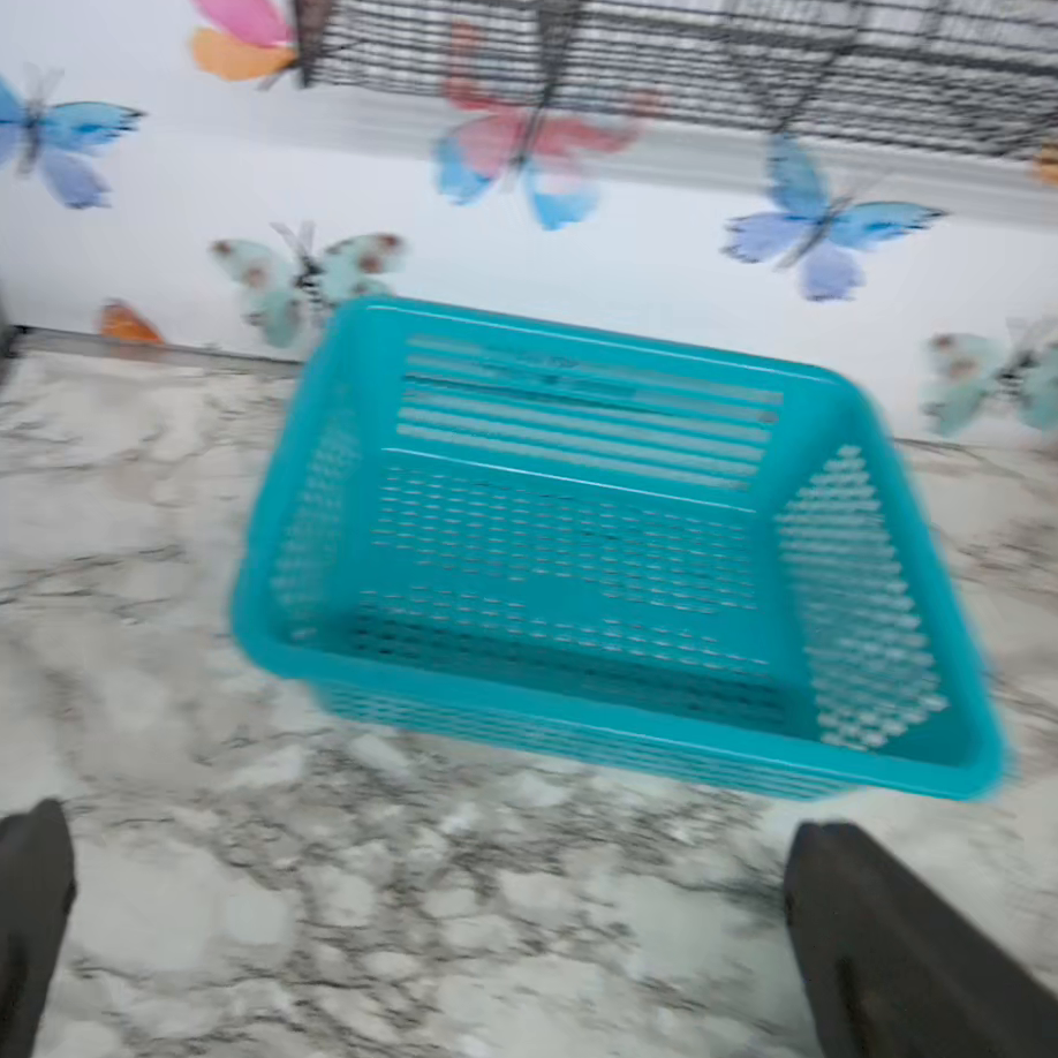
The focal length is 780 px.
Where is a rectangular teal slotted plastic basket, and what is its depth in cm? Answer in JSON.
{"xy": [588, 543], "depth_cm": 51.6}
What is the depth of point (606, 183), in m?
0.53
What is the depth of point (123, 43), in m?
0.49
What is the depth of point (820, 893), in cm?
8.6
